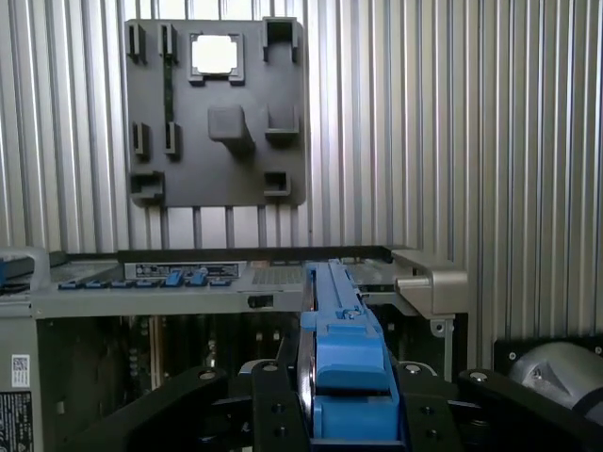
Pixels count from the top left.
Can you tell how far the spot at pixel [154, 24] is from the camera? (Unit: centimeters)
Roughly 42.6cm.

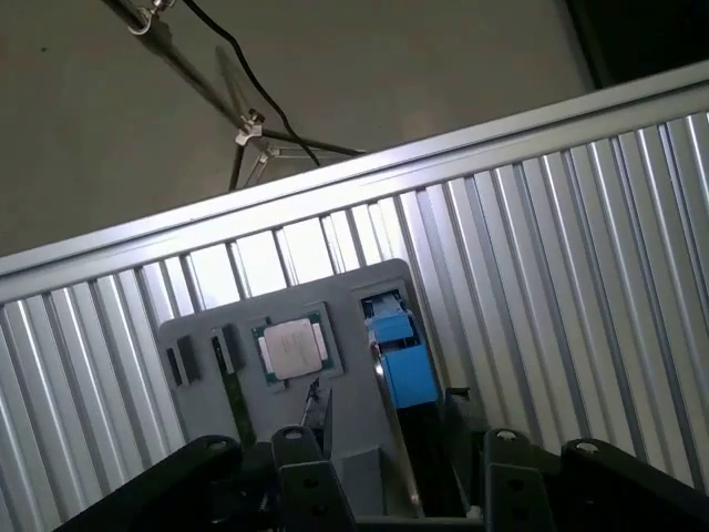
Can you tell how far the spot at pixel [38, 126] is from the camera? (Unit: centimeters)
Roughly 118.2cm.

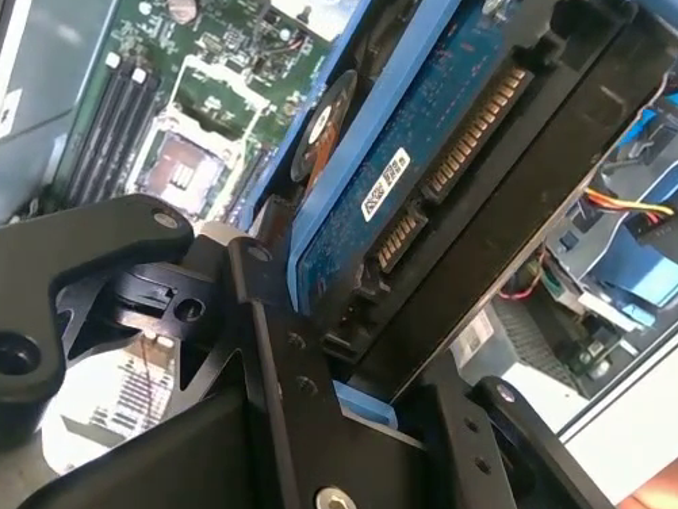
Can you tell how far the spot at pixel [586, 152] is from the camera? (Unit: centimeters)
Roughly 8.7cm.

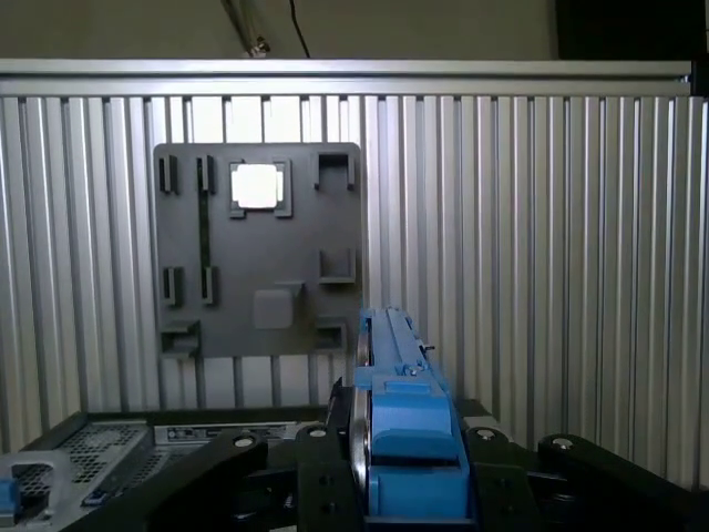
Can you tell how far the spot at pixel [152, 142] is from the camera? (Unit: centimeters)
Roughly 44.0cm.

